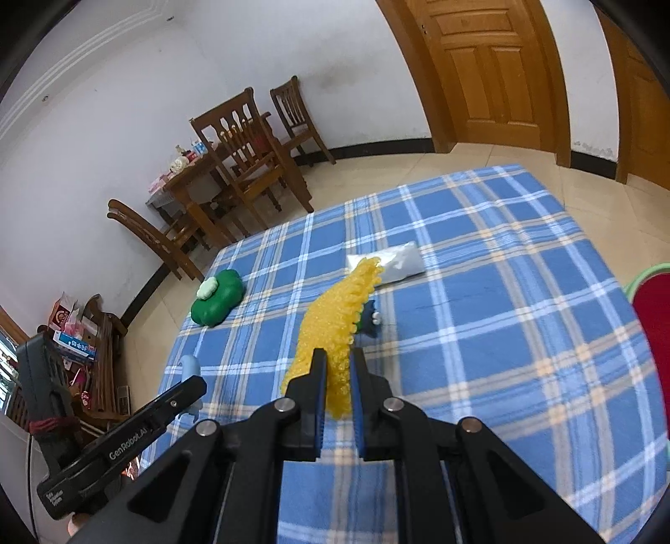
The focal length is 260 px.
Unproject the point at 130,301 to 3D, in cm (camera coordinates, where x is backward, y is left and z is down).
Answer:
(-198.4, 207.5, 11.3)

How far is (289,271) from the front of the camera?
32.8cm

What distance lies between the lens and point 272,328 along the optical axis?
0.896 ft

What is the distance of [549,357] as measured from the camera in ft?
0.432

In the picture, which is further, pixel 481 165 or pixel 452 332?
pixel 481 165

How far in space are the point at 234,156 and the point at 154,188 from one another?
98.2 cm

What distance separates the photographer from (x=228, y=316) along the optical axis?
0.324 metres

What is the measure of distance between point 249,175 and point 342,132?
1.071 metres

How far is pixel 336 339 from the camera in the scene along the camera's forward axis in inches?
4.46

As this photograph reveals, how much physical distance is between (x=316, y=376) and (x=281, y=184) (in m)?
2.424

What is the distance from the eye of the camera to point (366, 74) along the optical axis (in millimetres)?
1305

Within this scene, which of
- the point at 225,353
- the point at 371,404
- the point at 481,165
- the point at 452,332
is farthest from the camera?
the point at 481,165

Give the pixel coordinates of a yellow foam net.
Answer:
(335, 330)

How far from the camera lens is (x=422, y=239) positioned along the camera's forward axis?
10.37 inches

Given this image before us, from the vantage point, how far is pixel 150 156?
1.731 metres

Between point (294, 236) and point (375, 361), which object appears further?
point (294, 236)

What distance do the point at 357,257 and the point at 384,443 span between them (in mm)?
195

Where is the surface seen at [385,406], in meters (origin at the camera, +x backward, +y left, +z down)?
(-0.073, -0.016, 0.036)
